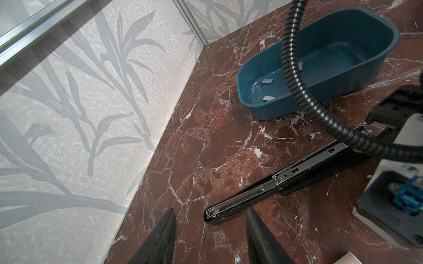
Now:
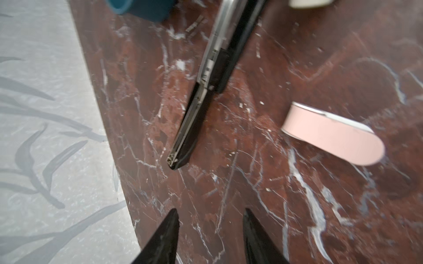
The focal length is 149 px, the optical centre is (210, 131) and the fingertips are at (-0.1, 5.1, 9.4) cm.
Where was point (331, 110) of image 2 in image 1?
out of view
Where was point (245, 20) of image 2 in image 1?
[327, 166]
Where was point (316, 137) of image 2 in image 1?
out of view
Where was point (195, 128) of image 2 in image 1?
[246, 205]
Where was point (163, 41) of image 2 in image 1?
[252, 129]
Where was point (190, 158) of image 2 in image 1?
[222, 223]
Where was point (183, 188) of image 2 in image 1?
[197, 245]
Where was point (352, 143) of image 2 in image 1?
out of view
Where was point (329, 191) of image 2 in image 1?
out of view
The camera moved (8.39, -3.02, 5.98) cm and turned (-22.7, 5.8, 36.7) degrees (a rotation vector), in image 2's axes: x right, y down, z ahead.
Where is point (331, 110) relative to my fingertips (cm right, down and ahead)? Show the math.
Match in image 1: out of view, so can't triangulate
Estimated depth ≈ 13.6 cm
Right of the camera = (x - centre x) · depth / focal length = (331 - 210) · 13.6 / 149 = 11.0 cm
Down from the camera = (y - centre y) · depth / focal length = (110 - 131) · 13.6 / 149 = -1.9 cm
From the fingertips = (right, down, depth) - fingertips = (11.0, -1.9, 13.6) - (-0.1, 5.1, 9.4) = (11.1, -7.0, 4.2) cm
Between the fingers? no
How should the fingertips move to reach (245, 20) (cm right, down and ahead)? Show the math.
Match in image 1: (327, 166)
Lens distortion: small
Without the rotation = (327, 166) rotated by (22.7, -5.8, -36.7) degrees = (292, 36)
Parallax in x = 292 - 245 = 47 px
Pixels from centre = 292 - 210 = 82 px
Depth = (focal length · move right - pixels from centre · move ahead) / parallax = (149 · 8.39 - 82 · 5.98) / 47 = (1250.11 - 490.36) / 47 = 759.75 / 47 = 16.2 cm
Right of the camera ≈ 3.8 cm
Down from the camera ≈ -11.4 cm
From the fingertips = (right, down, depth) - fingertips = (3.8, -11.4, 16.2) - (-0.1, 5.1, 9.4) = (3.9, -16.5, 6.8) cm
Between the fingers? no
